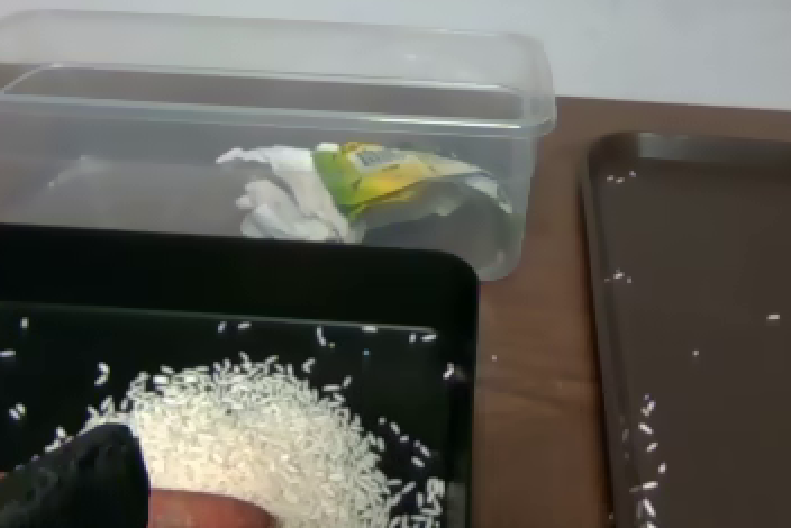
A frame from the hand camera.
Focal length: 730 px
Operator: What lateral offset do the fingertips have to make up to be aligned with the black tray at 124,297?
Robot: Left by 6.8 in
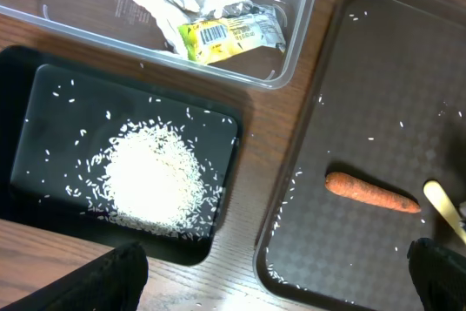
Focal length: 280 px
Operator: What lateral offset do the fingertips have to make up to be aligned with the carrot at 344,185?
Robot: Right by 3.2 in
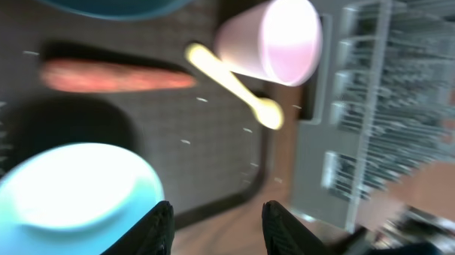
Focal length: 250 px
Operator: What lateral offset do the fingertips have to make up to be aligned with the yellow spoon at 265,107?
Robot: Right by 2.4 in
